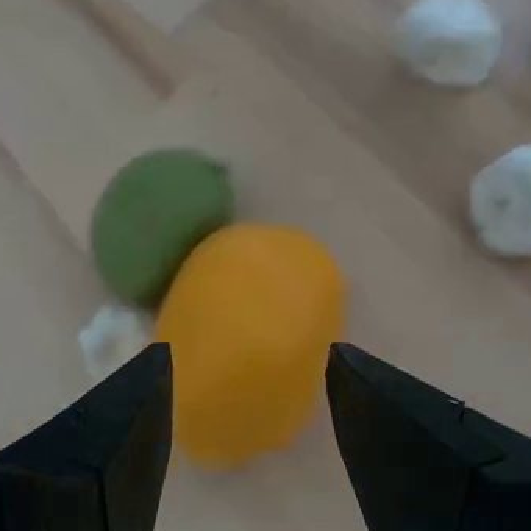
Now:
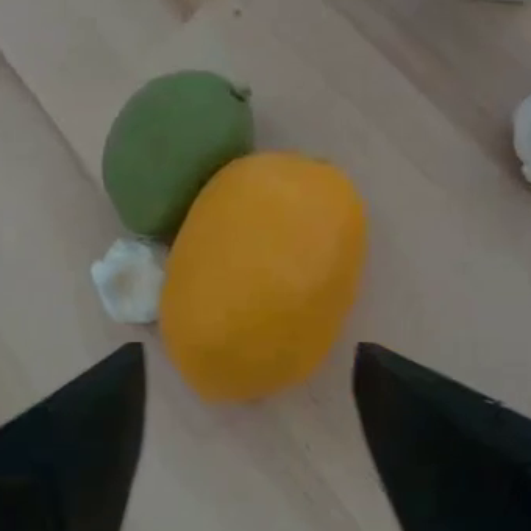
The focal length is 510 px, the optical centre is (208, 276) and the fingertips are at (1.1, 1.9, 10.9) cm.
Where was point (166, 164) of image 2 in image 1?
[152, 236]
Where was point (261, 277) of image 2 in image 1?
[247, 339]
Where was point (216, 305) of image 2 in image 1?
[206, 365]
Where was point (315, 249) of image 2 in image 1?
[297, 312]
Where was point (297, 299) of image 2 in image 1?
[282, 356]
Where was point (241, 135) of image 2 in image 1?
[221, 206]
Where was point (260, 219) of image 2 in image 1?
[244, 286]
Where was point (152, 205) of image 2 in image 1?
[139, 274]
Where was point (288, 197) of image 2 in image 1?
[269, 266]
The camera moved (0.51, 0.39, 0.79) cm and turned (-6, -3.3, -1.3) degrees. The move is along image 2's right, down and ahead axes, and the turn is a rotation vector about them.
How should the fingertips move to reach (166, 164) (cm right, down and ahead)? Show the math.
Same point in image 1: (152, 236)
Lens distortion: small
Without the rotation = (152, 236) rotated by (6, 3.3, 1.3) degrees = (183, 181)
Shift in x = 183 - 166 = 17 px
Pixels from centre = 183 - 208 = -25 px
Depth = (focal length × move right - pixels from centre × move ahead) / shift = (510 × 0.51 - (-25) × 0.79) / 17 = (260.1 - (-19.75)) / 17 = 279.85 / 17 = 16.5 cm
Right of the camera = (x - centre x) × depth / focal length = (166 - 208) × 16.5 / 510 = -1.4 cm
Down from the camera = (y - centre y) × depth / focal length = (164 - 276) × 16.5 / 510 = -3.6 cm
Offset = (right, down, depth) - fingertips = (-1.4, -3.6, 16.5) - (1.1, 1.9, 10.9) = (-2.5, -5.5, 5.6) cm
Would the fingertips close on that exact spot? no
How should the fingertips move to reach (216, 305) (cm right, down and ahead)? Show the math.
Same point in image 1: (206, 365)
Lens distortion: small
Without the rotation = (206, 365) rotated by (6, 3.3, 1.3) degrees = (234, 311)
Shift in x = 234 - 216 = 18 px
Pixels from centre = 234 - 208 = 26 px
Depth = (focal length × move right - pixels from centre × move ahead) / shift = (510 × 0.51 - 26 × 0.79) / 18 = (260.1 - 20.54) / 18 = 239.56 / 18 = 13.3 cm
Right of the camera = (x - centre x) × depth / focal length = (216 - 208) × 13.3 / 510 = 0.2 cm
Down from the camera = (y - centre y) × depth / focal length = (305 - 276) × 13.3 / 510 = 0.8 cm
Offset = (right, down, depth) - fingertips = (0.2, 0.8, 13.3) - (1.1, 1.9, 10.9) = (-0.9, -1.1, 2.4) cm
Would the fingertips close on that exact spot? no
